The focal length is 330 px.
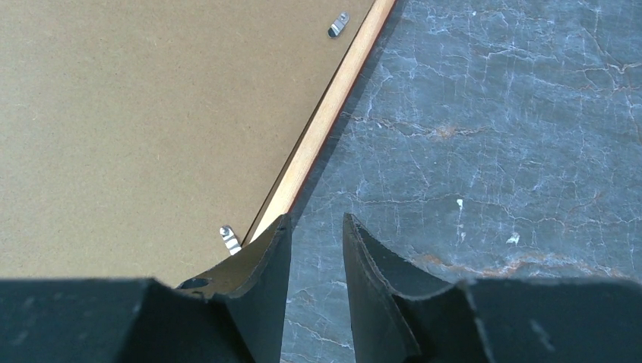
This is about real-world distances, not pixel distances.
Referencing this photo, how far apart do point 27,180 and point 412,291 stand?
9.50 inches

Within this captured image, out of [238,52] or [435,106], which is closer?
[238,52]

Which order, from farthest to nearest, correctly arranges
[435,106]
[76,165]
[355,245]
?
[435,106], [76,165], [355,245]

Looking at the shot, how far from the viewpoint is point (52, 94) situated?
0.661 ft

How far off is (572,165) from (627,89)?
77 millimetres

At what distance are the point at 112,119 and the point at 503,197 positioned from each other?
0.925ft

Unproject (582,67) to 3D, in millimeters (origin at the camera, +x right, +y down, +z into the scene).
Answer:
(209, -92, 262)

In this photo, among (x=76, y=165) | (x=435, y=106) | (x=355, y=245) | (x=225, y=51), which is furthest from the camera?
(x=435, y=106)

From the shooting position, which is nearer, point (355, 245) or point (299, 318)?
point (355, 245)

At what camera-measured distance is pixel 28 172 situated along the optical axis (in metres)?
0.20

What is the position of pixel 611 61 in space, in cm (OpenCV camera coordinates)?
(23.2, -9.6, 26.2)

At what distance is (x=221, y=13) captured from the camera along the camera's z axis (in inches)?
9.17

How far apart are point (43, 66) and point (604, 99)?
39.9cm

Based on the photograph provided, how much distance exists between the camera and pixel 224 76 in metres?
0.23

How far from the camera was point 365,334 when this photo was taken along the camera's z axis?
7.5cm

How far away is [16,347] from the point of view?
0.03 meters

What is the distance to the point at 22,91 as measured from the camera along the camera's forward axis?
198mm

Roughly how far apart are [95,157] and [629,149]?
387mm

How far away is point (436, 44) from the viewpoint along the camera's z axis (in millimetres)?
266

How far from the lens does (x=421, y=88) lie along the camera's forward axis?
0.26 meters

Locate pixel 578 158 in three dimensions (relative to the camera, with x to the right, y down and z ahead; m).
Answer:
(0.199, -0.018, 0.253)

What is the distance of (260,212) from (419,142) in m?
0.13
